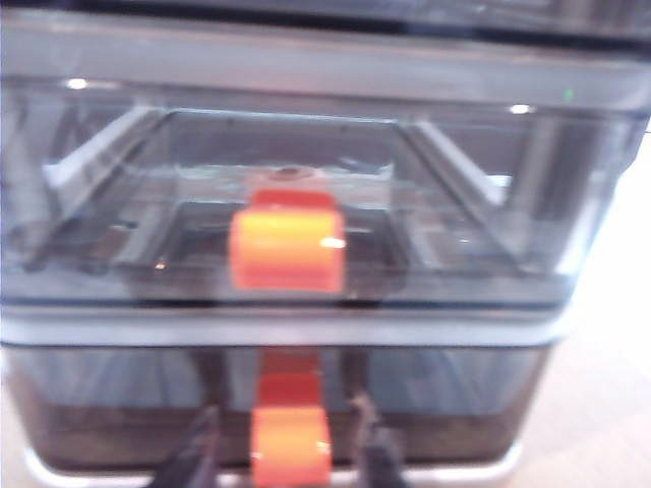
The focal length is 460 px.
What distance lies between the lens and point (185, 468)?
80 millimetres

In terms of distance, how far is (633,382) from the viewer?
30.2cm
